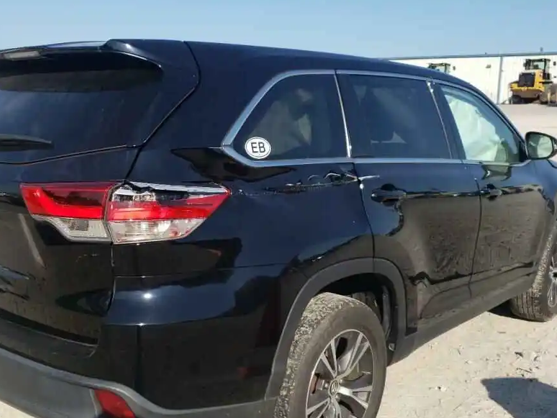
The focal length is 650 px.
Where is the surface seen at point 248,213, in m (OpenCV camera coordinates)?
(-0.11, 0.02, 2.44)

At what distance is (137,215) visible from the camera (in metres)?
2.19

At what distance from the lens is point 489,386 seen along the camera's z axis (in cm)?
403

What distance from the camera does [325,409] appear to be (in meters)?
2.91

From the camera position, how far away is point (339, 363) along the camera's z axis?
2972 millimetres

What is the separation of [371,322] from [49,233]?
1562mm

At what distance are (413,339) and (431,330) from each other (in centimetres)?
22

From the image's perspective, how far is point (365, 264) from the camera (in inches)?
117

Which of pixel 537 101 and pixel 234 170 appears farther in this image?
pixel 537 101

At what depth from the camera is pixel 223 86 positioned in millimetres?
2604

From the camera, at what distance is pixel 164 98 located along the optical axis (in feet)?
8.01

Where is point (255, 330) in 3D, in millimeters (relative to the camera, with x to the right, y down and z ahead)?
(-88, 462, 2444)

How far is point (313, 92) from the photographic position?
3.04 metres

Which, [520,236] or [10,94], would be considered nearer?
[10,94]

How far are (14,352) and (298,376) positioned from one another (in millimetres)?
1145

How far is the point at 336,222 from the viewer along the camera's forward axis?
282 centimetres

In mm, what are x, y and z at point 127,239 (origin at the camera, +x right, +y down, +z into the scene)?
(-516, 104, 2183)

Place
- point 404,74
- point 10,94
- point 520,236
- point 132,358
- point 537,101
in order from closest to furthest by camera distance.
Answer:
point 132,358
point 10,94
point 404,74
point 520,236
point 537,101

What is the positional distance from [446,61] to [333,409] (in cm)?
7218

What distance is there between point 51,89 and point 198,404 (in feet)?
4.65

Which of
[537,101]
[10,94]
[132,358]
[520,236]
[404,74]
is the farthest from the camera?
[537,101]

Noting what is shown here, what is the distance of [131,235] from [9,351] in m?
0.77

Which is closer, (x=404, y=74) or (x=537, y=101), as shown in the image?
(x=404, y=74)
